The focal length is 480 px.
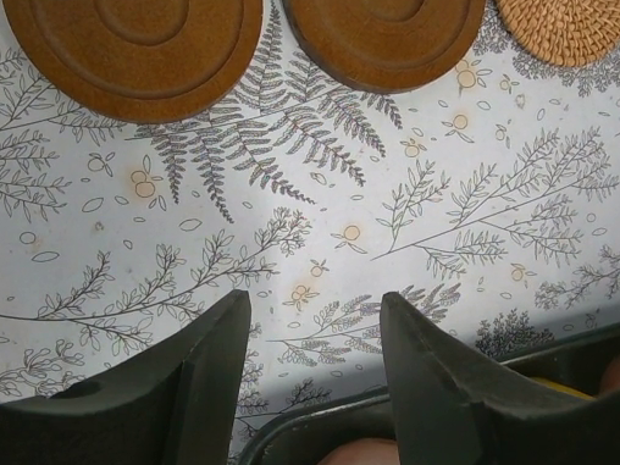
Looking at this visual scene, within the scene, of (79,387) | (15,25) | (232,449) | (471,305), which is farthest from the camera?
(471,305)

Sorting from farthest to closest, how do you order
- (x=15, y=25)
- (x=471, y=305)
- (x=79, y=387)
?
(x=471, y=305)
(x=15, y=25)
(x=79, y=387)

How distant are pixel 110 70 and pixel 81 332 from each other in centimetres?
12.2

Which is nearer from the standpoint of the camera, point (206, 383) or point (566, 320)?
point (206, 383)

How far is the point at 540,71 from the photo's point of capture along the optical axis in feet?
0.895

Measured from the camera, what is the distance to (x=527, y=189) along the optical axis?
27.6 cm

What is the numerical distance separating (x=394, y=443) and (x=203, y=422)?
0.187 meters

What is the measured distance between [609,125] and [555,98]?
0.140ft

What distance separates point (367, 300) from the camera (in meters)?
0.258

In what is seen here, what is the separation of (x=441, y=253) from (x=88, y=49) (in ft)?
0.662

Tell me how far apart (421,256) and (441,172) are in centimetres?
4.8

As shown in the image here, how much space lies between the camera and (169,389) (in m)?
0.076

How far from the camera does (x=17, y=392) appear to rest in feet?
0.728

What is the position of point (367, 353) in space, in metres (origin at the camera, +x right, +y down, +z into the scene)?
(0.032, 0.067, 0.260)

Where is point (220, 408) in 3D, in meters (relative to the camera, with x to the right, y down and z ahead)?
(-0.020, 0.040, 0.107)

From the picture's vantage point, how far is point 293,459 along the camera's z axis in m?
0.252

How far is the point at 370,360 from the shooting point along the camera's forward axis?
0.260 m

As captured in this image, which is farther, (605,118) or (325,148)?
(605,118)

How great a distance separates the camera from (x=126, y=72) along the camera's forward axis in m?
0.215

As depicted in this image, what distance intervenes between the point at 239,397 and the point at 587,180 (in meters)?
0.241

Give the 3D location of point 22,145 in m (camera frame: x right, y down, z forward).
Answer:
(-0.129, -0.039, 0.216)

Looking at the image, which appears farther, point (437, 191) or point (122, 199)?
point (437, 191)

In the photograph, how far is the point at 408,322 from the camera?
11.3 centimetres
